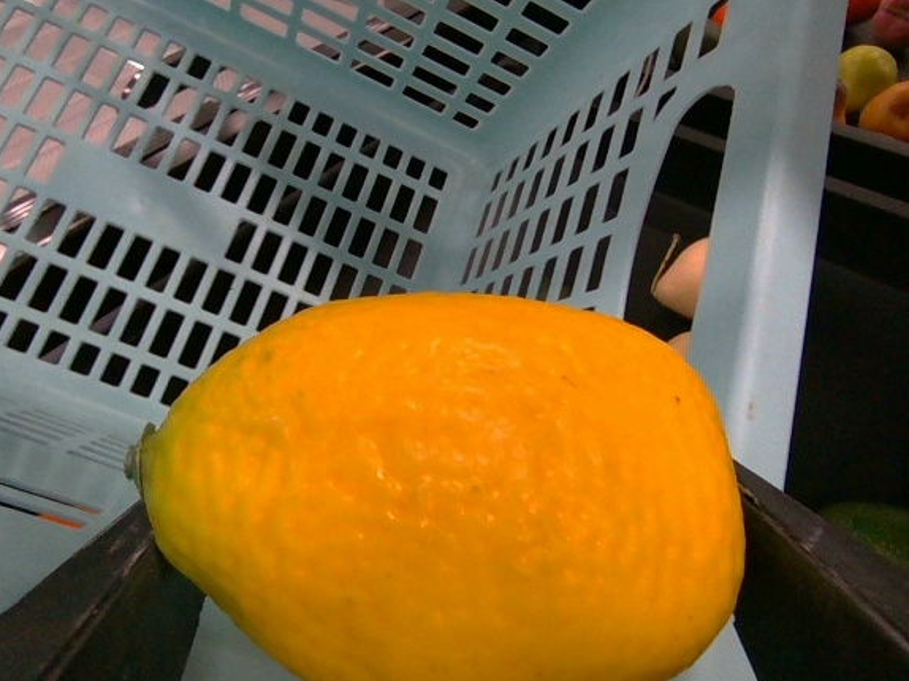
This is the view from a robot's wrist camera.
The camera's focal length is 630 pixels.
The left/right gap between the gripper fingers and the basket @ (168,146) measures 12.4 cm left.
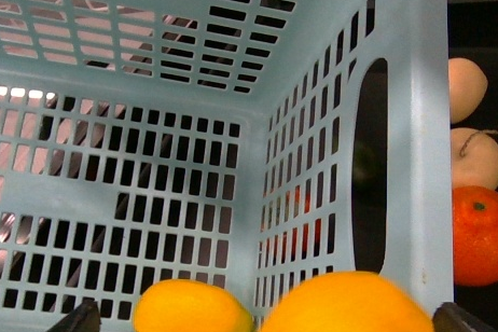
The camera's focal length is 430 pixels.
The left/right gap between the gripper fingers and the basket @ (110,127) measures 10.2 cm left.
